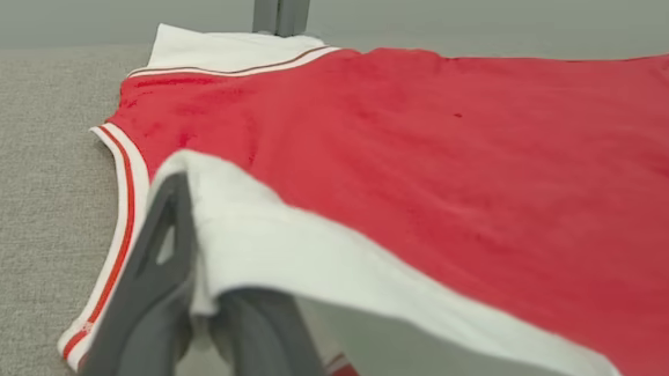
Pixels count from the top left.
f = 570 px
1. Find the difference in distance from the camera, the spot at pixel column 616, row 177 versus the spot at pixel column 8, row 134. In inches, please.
2.0 in
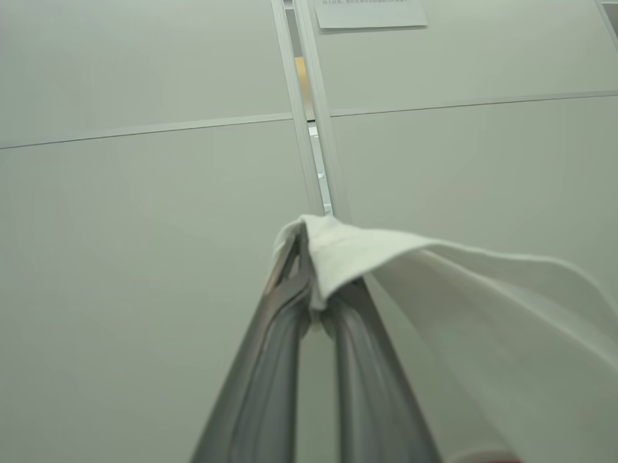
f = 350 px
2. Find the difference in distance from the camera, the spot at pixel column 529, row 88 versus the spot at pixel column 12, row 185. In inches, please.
6.6 in
